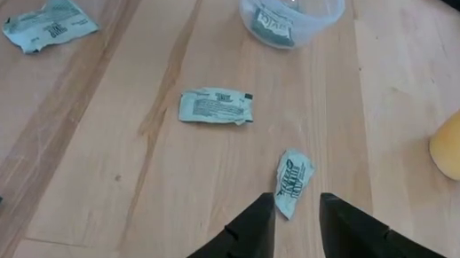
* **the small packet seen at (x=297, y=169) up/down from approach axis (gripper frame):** 3.7cm down
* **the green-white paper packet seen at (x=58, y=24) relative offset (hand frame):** 15.9cm left, then 7.2cm up, then 12.3cm forward
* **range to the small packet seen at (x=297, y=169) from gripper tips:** 12.5cm
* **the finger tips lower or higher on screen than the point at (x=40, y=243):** higher
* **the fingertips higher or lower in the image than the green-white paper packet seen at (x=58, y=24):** lower
